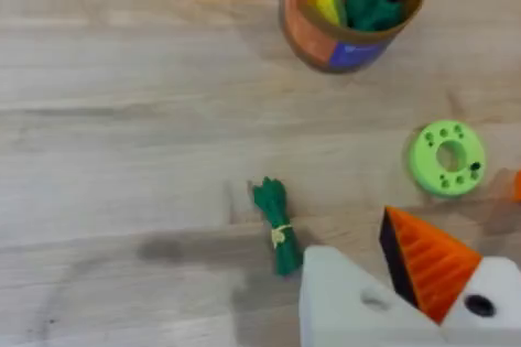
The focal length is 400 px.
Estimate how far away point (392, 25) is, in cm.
41.2
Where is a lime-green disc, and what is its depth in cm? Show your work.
Location: (447, 133)
Edges: (421, 131), (475, 186)
Size in the image = sqrt((475 - 421)^2 + (186 - 131)^2) = 77 px
Physical size ≈ 8.8 cm
Distance = focal length * physical size / size in the image = 400 * 8.8 / 77 = 45.7 cm
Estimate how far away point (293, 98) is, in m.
0.463
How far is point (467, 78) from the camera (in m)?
0.506
